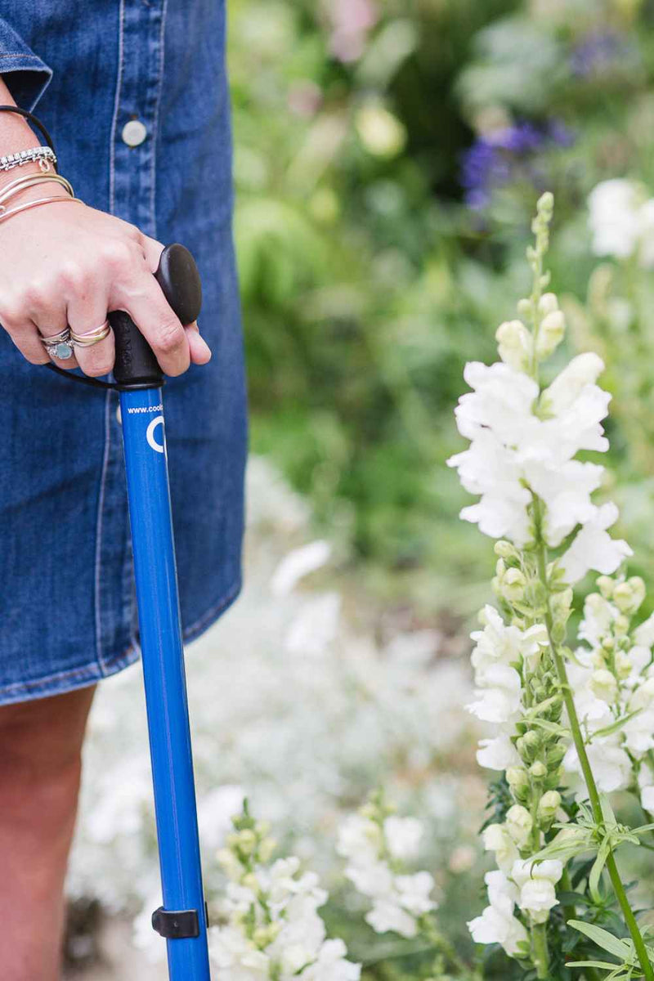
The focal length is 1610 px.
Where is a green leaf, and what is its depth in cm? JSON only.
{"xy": [603, 938], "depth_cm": 77.4}
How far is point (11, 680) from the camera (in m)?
0.913
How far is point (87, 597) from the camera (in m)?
0.951
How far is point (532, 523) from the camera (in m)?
0.738
